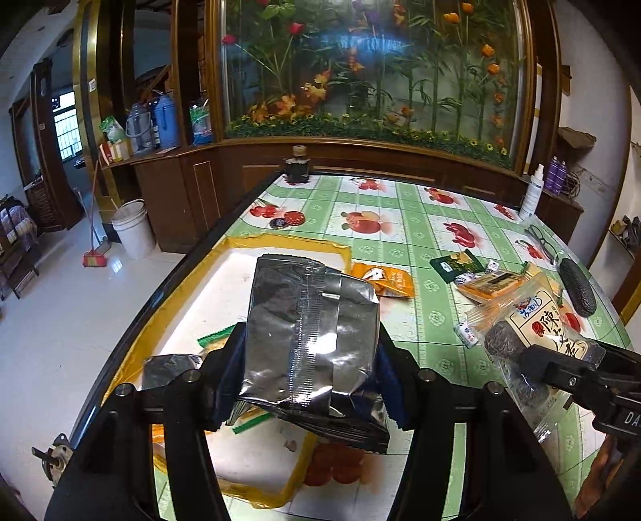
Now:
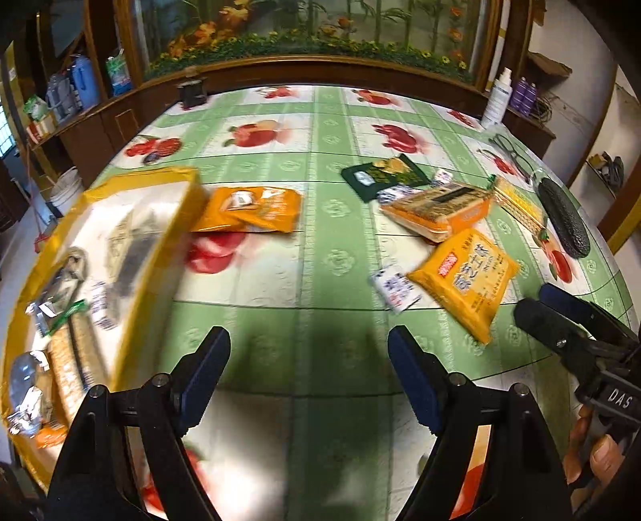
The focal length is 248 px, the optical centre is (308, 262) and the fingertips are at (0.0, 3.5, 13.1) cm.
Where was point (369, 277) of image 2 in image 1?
[454, 327]
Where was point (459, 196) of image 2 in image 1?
[503, 279]
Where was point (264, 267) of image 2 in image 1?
[395, 318]
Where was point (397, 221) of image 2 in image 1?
[466, 295]
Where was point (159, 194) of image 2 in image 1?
[318, 258]
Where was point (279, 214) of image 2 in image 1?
[403, 286]
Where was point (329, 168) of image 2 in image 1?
[422, 257]
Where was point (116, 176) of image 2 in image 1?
[269, 234]
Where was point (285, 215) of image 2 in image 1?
[407, 287]
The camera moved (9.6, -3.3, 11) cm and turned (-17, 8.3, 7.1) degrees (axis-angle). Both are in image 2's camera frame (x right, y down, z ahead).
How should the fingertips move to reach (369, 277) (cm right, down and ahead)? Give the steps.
Same point in image 1: (454, 327)
Lens distortion: too large to triangulate
Depth ≈ 17.9 cm
Right of the camera = (x − centre x) × depth ÷ focal length = (369 − 308) × 17.9 ÷ 248 = 4.4 cm
Down from the camera = (y − centre y) × depth ÷ focal length = (277 − 262) × 17.9 ÷ 248 = 1.1 cm
From the fingertips = (right, down, depth) − fingertips = (4.4, 1.1, 17.9) − (0.0, 3.5, 13.1) = (4.4, -2.4, 4.8) cm
Between the fingers? no
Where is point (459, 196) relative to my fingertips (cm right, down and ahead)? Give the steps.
Same point in image 1: (503, 279)
Lens distortion: too large to triangulate
Depth ≈ 18.8 cm
Right of the camera ≈ 13.6 cm
Down from the camera ≈ -6.0 cm
From the fingertips = (right, down, depth) − fingertips = (13.6, -6.0, 18.8) − (0.0, 3.5, 13.1) = (13.6, -9.5, 5.7) cm
Between the fingers? no
